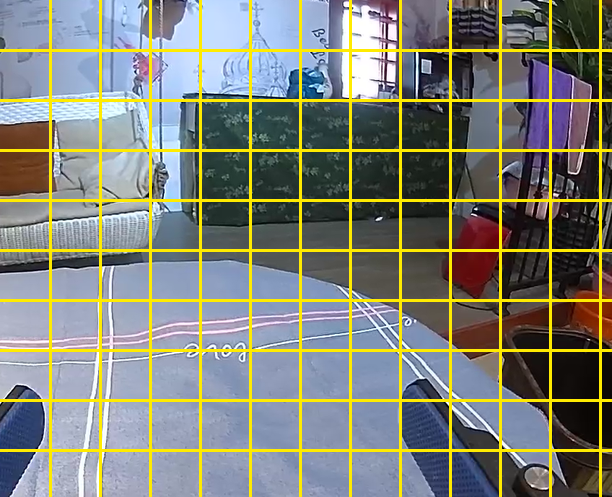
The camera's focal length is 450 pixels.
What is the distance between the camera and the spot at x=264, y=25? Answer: 2.58 m
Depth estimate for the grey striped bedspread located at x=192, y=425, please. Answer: 0.32 m
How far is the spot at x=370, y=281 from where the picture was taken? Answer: 1.87 m
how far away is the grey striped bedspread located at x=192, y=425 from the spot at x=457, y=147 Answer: 2.98 m
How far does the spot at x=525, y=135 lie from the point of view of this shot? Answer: 1.42 m
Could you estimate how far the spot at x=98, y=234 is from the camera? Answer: 1.37 m
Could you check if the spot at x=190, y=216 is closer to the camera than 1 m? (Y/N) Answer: N
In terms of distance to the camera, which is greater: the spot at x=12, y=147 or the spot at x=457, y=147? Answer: The spot at x=457, y=147
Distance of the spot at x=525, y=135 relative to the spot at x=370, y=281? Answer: 0.88 m
